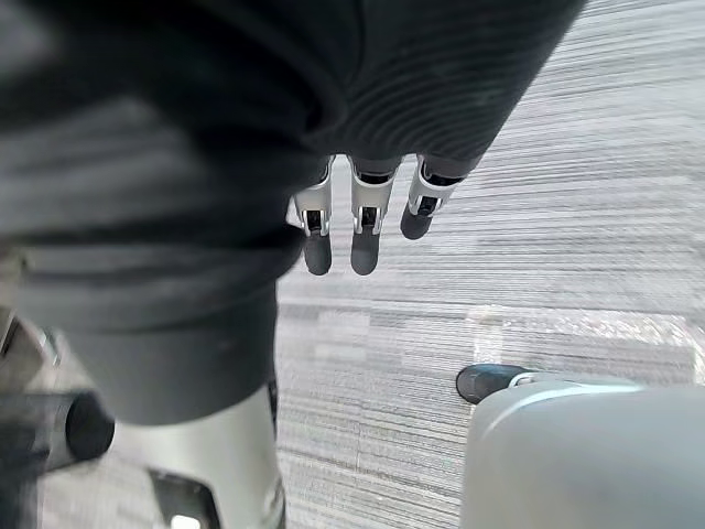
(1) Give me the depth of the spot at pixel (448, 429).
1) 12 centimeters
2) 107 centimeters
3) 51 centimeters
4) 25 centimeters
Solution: 3
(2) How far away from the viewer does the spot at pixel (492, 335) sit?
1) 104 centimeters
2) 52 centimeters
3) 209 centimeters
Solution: 2
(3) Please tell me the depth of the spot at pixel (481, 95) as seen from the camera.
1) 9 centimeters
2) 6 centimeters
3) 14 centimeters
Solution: 2
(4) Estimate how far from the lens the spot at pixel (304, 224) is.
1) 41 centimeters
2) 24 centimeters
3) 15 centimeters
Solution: 3
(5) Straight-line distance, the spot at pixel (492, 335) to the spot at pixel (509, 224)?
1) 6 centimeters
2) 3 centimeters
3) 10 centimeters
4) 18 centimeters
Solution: 4
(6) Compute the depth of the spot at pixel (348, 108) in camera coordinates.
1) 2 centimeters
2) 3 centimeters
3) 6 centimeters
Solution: 3
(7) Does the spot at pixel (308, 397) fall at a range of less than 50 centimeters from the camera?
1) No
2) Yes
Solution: 1
